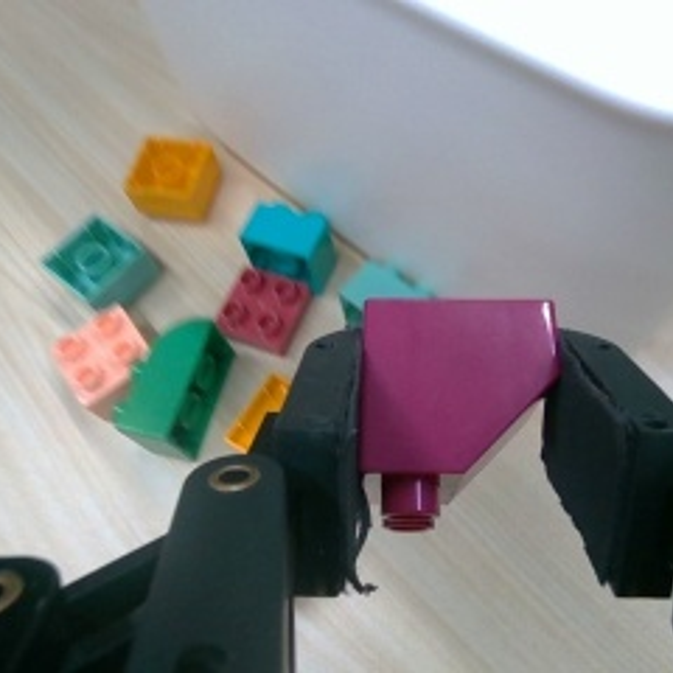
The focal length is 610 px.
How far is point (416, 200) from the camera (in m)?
0.189
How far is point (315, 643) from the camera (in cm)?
20.4
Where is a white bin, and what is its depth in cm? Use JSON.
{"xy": [542, 147], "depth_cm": 13.2}
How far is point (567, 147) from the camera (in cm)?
12.7
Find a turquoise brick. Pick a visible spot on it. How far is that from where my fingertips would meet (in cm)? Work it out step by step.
Where the fingertips would meet: pixel (451, 371), depth ~ 11.2 cm
Turquoise brick: pixel (287, 239), depth ~ 24.2 cm
Ahead = object depth - fingertip depth = 24.2 - 11.2 = 13.0 cm
Right of the fingertips ~ -5.5 cm
Down from the fingertips ~ -4.5 cm
Total distance = sqrt(ahead**2 + right**2 + down**2) = sqrt(13.0**2 + (-5.5)**2 + (-4.5)**2) = 14.8 cm
